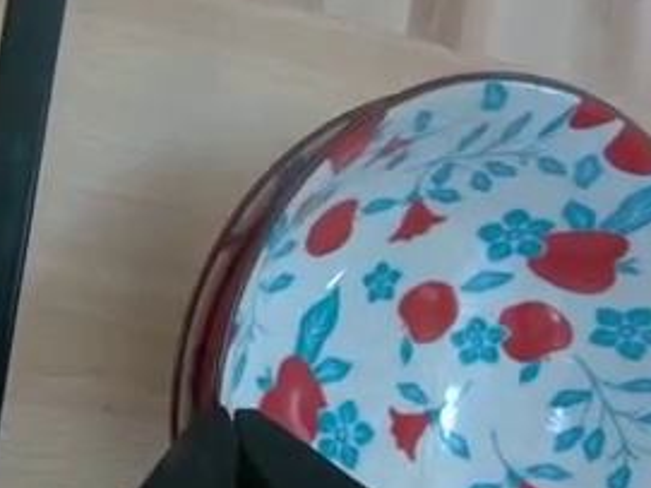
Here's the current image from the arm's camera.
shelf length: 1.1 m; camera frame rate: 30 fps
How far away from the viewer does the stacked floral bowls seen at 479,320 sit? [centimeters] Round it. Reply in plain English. Approximately 19 cm.
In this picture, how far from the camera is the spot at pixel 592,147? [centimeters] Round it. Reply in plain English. Close to 18 cm.
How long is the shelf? The shelf is 1.1 m long.
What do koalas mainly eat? Koalas mainly eat eucalyptus leaves.
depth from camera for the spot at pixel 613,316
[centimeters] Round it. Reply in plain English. Close to 19 cm.
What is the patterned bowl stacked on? Another bowl
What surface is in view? It is a light, wood-look surface.
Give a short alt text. A robot gripper reaches toward stacked bowls with a red and blue pattern.
